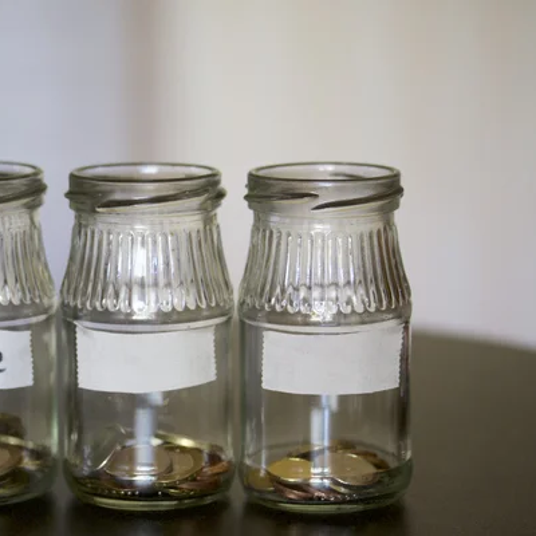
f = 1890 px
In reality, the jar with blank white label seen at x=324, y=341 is 5.2 cm wide.
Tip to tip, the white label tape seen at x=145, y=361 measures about 4.4 cm.
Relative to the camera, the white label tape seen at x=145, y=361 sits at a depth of 60.0 cm.
